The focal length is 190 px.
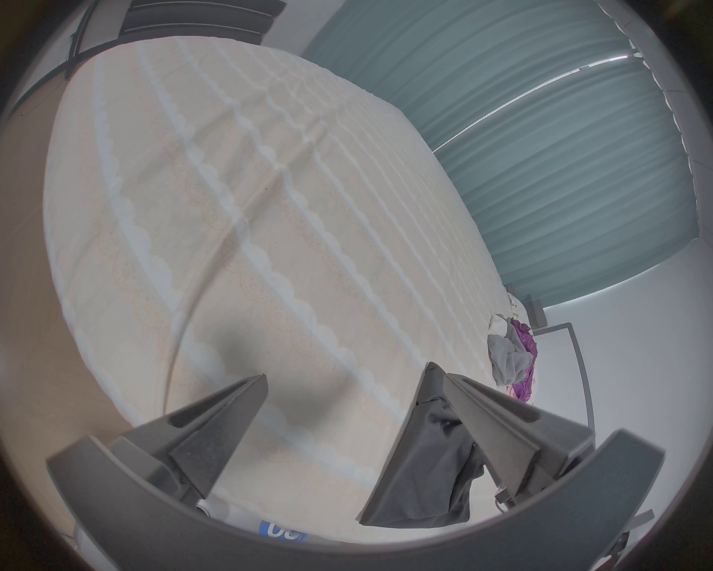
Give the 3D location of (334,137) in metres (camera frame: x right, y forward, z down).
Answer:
(-0.035, 0.272, -0.249)

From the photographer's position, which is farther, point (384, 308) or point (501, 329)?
point (501, 329)

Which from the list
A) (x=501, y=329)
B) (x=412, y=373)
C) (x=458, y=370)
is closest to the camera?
(x=412, y=373)

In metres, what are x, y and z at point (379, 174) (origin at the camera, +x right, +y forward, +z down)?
(0.046, 0.333, -0.211)

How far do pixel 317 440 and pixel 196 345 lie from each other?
114 millimetres

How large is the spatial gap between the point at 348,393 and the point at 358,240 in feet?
0.554

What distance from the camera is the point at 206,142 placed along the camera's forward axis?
0.419 feet

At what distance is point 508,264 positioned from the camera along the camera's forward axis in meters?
1.408

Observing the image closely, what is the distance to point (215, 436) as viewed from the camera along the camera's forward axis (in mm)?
47

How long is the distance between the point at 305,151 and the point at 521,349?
2.494 feet

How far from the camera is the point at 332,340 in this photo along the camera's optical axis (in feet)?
0.548

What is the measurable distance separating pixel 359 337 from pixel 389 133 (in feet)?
2.071

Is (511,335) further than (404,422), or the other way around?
(511,335)

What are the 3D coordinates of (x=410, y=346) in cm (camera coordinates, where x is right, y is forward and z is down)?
(7.0, 23.7, 7.9)

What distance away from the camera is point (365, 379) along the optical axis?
0.177 meters

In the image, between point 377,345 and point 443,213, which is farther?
point 443,213

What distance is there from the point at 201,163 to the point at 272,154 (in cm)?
8.0

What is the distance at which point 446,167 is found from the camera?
1.246 meters

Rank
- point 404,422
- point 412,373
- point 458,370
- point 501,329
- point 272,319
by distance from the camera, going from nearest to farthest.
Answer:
point 272,319 < point 404,422 < point 412,373 < point 458,370 < point 501,329

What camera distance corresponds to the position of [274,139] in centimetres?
18.5

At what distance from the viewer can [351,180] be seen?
0.865ft

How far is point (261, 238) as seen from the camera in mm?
150

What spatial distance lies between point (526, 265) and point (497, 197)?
2.137 ft
